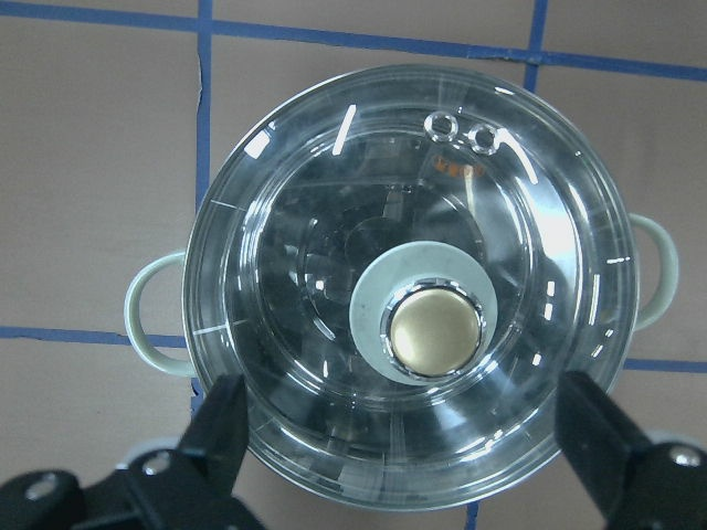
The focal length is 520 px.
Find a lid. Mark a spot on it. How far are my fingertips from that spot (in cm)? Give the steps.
Where the fingertips would meet: at (399, 388), depth: about 15.9 cm
Lid: at (411, 245), depth: about 23.4 cm
Ahead = object depth - fingertip depth = 23.4 - 15.9 = 7.5 cm
Right of the fingertips: about 1.1 cm
Down from the fingertips: about -4.7 cm
Straight-line distance = sqrt(ahead^2 + right^2 + down^2) = sqrt(7.5^2 + 1.1^2 + (-4.7)^2) = 8.9 cm
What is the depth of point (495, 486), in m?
0.278
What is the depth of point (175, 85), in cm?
37.0
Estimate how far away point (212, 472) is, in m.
0.113
